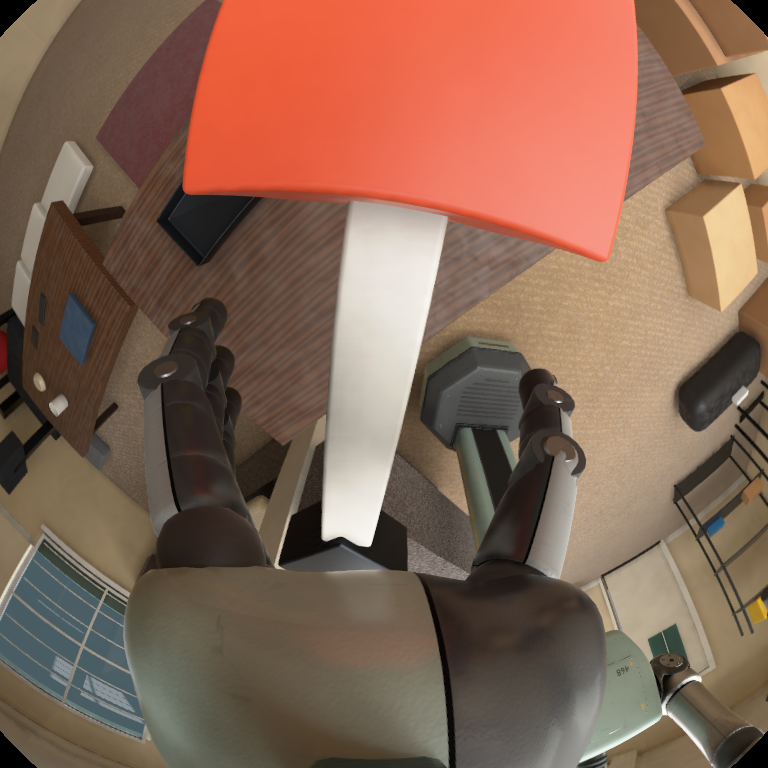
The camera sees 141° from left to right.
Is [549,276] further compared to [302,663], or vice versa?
[549,276]

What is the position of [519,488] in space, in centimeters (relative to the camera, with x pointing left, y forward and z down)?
(-3.8, 7.8, 2.9)

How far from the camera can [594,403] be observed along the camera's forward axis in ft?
5.03

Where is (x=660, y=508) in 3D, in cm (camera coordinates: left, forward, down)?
(-291.4, 218.1, 131.2)

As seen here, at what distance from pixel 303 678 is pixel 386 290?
0.08 metres

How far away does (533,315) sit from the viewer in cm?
129.7

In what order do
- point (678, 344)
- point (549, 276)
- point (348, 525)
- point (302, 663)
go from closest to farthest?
point (302, 663), point (348, 525), point (549, 276), point (678, 344)

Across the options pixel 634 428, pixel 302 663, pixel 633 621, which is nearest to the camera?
pixel 302 663

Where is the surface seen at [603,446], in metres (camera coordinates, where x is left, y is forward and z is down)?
(-1.471, 1.704, 0.419)

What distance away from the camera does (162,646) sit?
0.065ft

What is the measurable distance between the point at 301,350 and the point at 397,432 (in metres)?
0.47

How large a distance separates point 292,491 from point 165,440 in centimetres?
99.8

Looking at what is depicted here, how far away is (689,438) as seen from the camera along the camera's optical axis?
168.6 cm

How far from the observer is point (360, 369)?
0.09 meters

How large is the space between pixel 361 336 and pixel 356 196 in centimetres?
4.4

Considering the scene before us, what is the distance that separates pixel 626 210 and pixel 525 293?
70.3 centimetres

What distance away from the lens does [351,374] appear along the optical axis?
0.308 ft

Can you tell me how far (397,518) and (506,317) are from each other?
970 millimetres

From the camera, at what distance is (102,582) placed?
1.52 m

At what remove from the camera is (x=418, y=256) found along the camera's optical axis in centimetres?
7.5

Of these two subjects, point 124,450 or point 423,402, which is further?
point 124,450

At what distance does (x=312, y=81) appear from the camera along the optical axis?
0.116ft

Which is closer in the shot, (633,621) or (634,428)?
(634,428)
